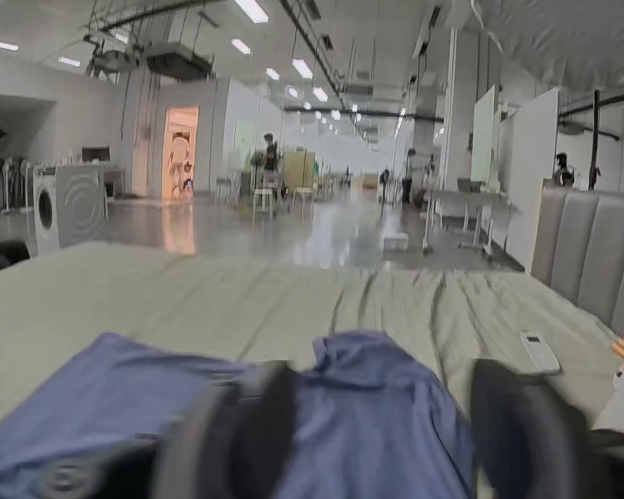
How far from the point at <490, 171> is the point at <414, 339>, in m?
3.552
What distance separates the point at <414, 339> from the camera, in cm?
59.1
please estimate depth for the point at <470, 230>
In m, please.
4.647
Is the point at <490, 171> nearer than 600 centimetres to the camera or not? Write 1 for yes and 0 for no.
1
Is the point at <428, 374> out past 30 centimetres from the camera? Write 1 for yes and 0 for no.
1
